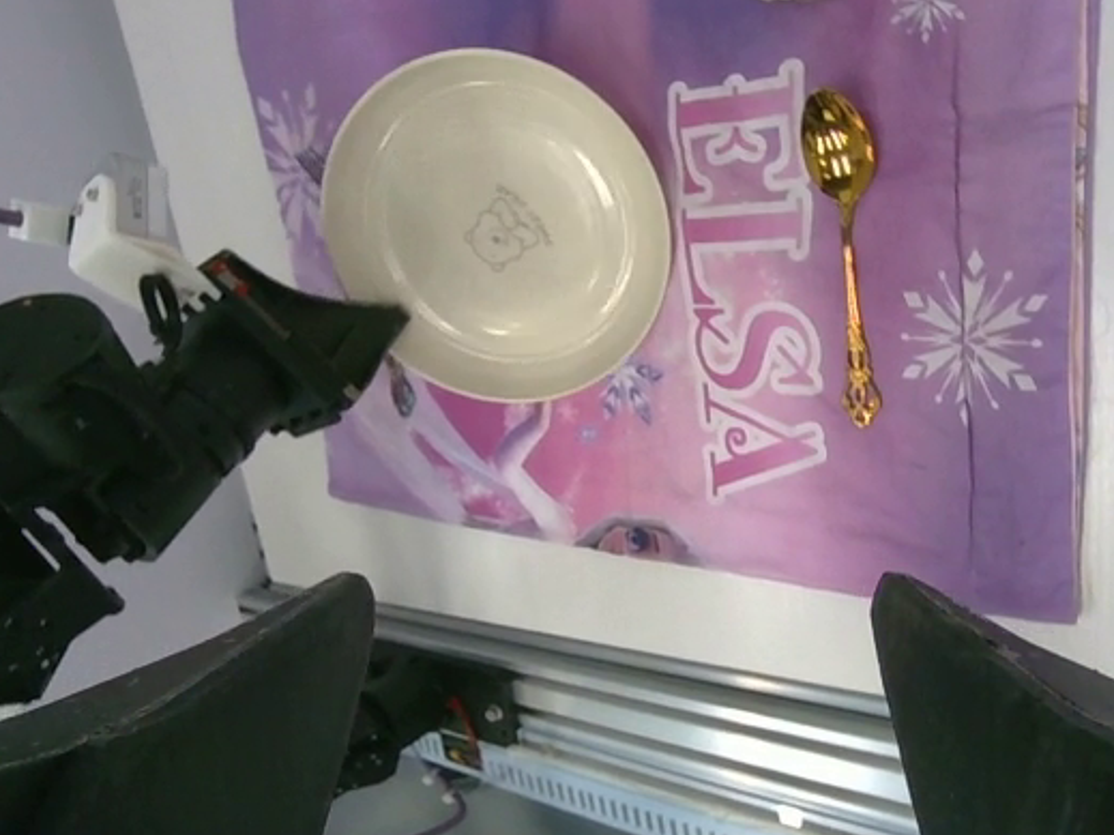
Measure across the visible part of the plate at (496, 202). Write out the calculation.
Actual size ≈ 20.8 cm
Edge pixels: (382, 79), (615, 368)
Apparent size = √((615 − 382)² + (368 − 79)²) = 371 px
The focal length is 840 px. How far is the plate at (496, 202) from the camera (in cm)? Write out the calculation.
Depth = focal length × actual size ÷ apparent size = 840 × 20.8 ÷ 371 = 47.1 cm
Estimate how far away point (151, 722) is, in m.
0.08
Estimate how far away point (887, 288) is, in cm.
41.0
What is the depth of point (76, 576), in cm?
34.9
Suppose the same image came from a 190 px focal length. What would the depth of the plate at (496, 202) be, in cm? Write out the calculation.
Depth = focal length × actual size ÷ apparent size = 190 × 20.8 ÷ 371 = 10.7 cm
